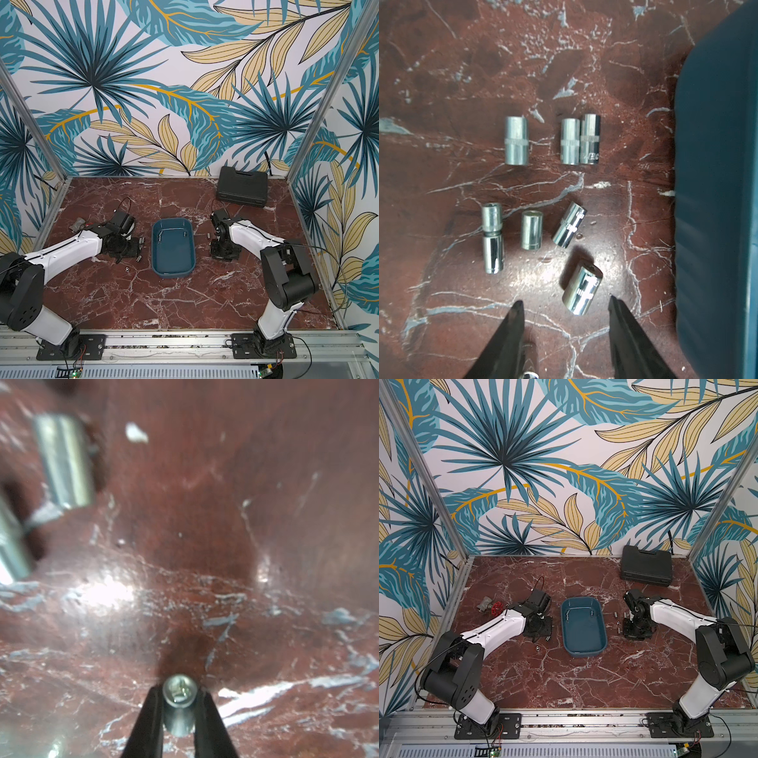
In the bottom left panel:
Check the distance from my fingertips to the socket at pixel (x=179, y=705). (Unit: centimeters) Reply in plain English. Right now, the socket at pixel (x=179, y=705) is 0.6 cm from the gripper tips.
